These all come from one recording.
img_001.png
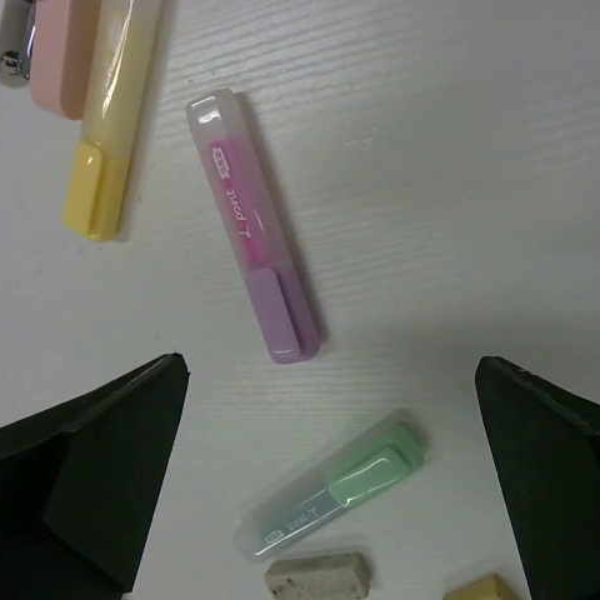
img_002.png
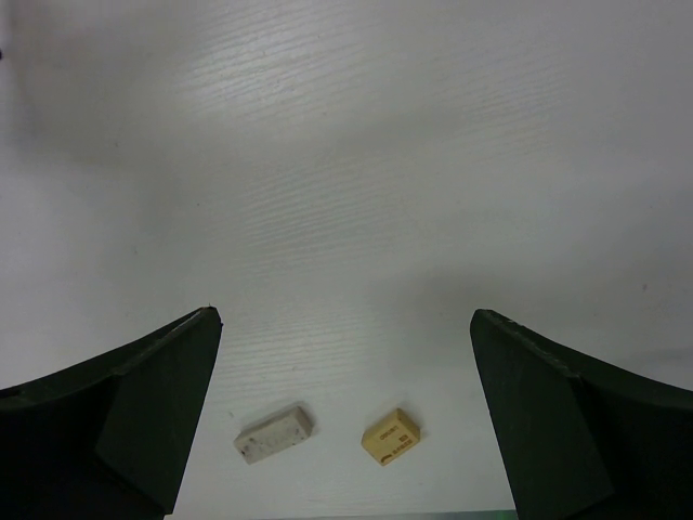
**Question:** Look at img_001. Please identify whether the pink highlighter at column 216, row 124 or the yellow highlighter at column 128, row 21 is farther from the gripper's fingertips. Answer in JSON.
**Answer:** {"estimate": "yellow highlighter"}

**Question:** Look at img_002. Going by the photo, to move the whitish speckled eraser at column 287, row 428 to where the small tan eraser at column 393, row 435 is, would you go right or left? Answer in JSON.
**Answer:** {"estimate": "right"}

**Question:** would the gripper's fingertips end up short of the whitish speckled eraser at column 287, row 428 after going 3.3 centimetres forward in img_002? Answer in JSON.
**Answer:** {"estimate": false}

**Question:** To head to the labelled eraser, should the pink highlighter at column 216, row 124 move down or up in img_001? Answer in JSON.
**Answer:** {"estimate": "down"}

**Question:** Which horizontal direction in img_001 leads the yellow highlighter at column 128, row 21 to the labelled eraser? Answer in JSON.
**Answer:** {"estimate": "right"}

